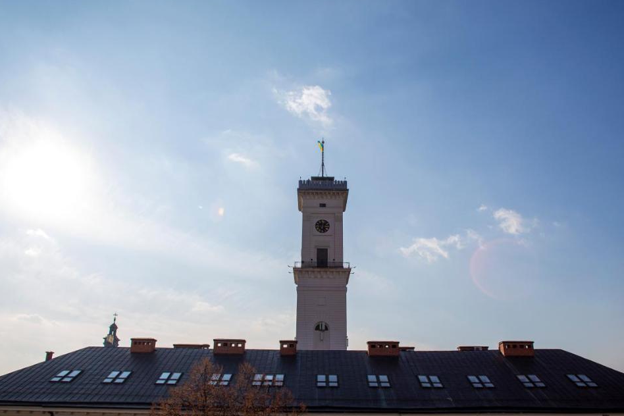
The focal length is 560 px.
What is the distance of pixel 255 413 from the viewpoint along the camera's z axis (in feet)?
72.5

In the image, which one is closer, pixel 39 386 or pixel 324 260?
pixel 39 386

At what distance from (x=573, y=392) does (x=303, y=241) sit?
31.8 meters

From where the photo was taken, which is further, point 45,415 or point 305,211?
point 305,211

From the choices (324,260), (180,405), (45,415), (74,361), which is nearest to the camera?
(180,405)

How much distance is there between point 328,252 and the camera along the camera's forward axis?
56.4 m

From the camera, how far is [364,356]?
35647 millimetres

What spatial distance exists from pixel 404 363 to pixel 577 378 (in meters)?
10.1

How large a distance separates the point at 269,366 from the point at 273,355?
5.58 ft

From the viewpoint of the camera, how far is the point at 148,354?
35923mm

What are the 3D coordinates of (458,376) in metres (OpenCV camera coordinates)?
(8.71, 10.03, 32.60)

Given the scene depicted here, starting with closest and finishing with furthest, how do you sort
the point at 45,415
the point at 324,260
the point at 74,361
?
the point at 45,415, the point at 74,361, the point at 324,260

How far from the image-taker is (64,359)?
3484 centimetres

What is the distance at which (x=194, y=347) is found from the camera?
3771 centimetres

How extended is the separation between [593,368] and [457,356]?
8095 millimetres

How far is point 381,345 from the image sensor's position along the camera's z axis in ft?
118

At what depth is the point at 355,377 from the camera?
3236cm

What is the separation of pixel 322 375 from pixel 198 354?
8.73 m

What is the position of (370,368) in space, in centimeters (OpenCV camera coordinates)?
(361, 985, 3372)

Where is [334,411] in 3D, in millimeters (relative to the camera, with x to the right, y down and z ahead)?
(1177, 10525, 28394)

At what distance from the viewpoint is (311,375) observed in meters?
32.8

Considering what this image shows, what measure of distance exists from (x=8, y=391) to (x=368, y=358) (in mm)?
20681

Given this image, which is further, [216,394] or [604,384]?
[604,384]
